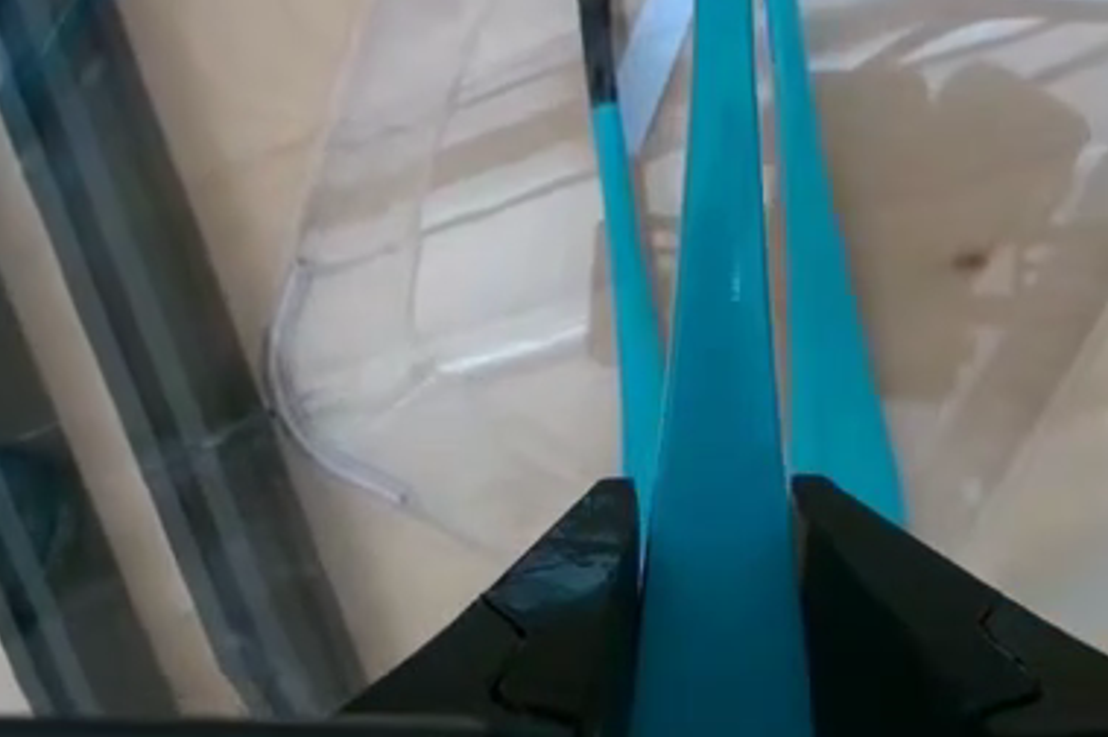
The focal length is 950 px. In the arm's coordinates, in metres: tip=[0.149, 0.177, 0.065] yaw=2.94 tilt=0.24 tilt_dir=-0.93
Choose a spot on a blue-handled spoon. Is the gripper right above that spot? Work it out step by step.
Blue-handled spoon: at (708, 390)
Going straight down, the gripper lands at: (694, 533)
Offset right in the image ~ 0.003 m
Offset up in the image ~ 0.020 m
Image right, in the arm's axes = (cos(yaw), sin(yaw)) = (cos(2.94), sin(2.94)) = (-0.980, 0.200)
Image up, in the arm's axes = (-sin(yaw), cos(yaw)) = (-0.200, -0.980)
Move = offset right * image right + offset up * image up = 0.003 * (-0.980, 0.200) + 0.020 * (-0.200, -0.980) = (-0.007, -0.019) m
New position = tip + move = (0.149, 0.177) + (-0.007, -0.019) = (0.142, 0.158) m
Distance to move = sqrt((-0.007)**2 + (-0.019)**2) = 0.02025 m
Lined up (within 0.02 m)? 0.02025 >= 0.02, so no
